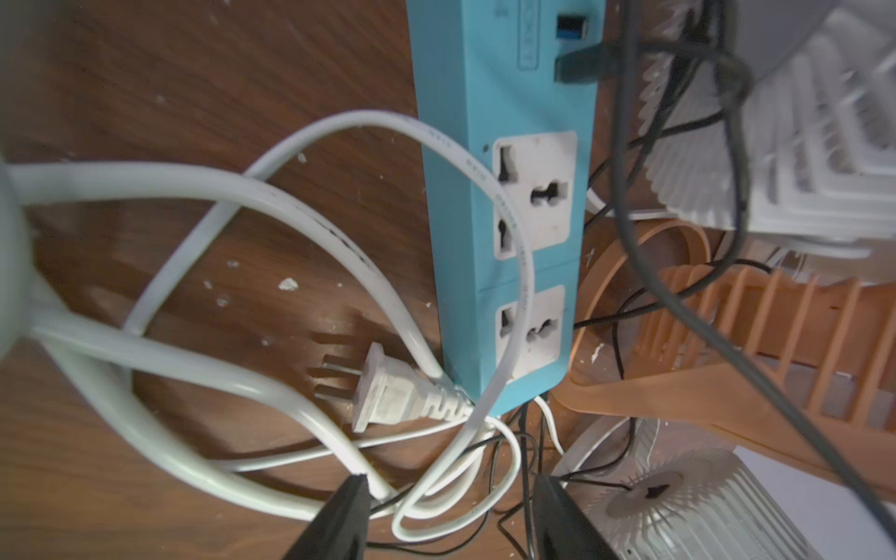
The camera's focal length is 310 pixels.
Robot, is the white plug @ (396,395) under 2 cm from your finger tips? (Y/N) N
how far forward must the claw go to be level with the white fan @ (816,49)
Use a full sentence. Moving straight along its axis, the tool tip reaches the level of the white fan @ (816,49) after 3.2 cm.
Distance of the power strip from the gripper fingertips? Use a full sentence. Distance from the claw tips to the power strip is estimated at 11.1 cm.
Estimate the left/right move needed to align the gripper with the white fan @ (816,49). Use a full sentence. The lateral offset of the white fan @ (816,49) from the gripper fingertips is 9.1 cm to the right.
